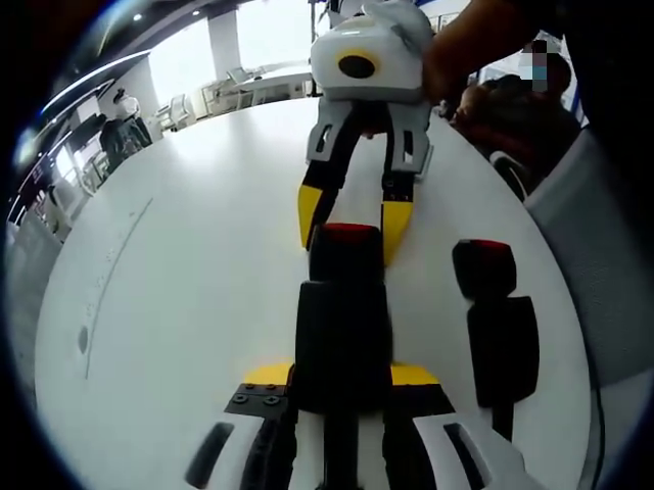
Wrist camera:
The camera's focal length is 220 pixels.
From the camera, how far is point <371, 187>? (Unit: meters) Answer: 0.223
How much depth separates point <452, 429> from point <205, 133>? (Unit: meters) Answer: 0.349
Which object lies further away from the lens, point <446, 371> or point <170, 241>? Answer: point <170, 241>
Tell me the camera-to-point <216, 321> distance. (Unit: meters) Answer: 0.141
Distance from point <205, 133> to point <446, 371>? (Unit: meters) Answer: 0.627
